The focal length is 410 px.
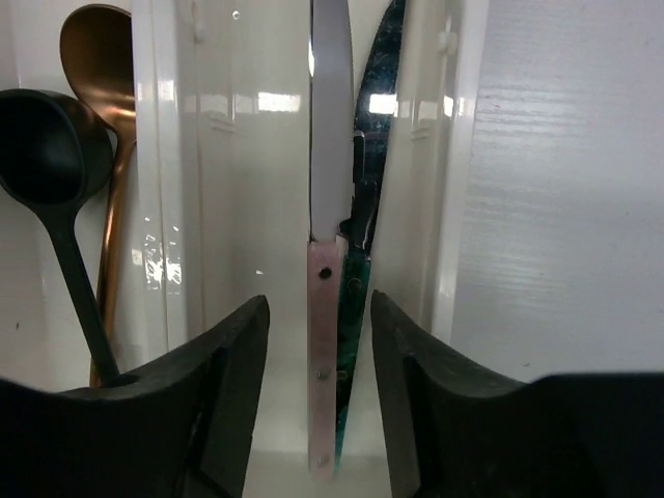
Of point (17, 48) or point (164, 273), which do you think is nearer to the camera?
point (164, 273)

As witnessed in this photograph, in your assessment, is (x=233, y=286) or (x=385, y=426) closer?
(x=385, y=426)

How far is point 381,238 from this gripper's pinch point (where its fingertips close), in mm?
54

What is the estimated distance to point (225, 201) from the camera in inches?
6.93

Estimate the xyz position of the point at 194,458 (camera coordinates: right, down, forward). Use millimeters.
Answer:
(-25, 37, 73)

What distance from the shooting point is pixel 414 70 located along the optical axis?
17.2 cm

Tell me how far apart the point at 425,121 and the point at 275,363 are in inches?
5.20

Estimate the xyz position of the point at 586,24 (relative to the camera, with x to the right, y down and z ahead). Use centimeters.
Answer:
(10.6, -9.5, 17.0)

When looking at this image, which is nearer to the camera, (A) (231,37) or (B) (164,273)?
(B) (164,273)

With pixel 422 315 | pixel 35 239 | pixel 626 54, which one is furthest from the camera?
pixel 35 239

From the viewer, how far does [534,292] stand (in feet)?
0.640

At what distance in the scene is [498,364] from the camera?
0.204 m

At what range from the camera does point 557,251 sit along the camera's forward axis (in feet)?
0.625

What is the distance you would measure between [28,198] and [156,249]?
0.075 m

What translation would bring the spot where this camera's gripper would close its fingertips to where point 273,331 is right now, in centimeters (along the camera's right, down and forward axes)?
(-2.4, 1.9, 5.1)

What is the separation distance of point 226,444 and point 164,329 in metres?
0.060

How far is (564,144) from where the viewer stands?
18.0cm

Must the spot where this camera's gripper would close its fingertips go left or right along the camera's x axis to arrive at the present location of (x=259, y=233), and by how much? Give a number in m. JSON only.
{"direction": "left", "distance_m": 0.029}

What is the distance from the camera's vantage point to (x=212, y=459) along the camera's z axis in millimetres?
83

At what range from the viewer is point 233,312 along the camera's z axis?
0.404 feet

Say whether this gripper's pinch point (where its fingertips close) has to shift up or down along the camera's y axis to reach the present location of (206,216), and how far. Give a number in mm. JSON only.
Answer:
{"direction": "up", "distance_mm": 33}

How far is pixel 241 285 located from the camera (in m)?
0.194

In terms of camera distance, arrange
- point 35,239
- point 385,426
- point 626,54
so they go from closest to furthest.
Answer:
point 385,426, point 626,54, point 35,239

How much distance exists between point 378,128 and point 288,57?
4.8 cm

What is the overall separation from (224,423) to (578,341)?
0.592 ft

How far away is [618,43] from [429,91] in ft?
0.294

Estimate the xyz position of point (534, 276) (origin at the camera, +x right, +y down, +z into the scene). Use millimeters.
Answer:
(95, 12, 193)
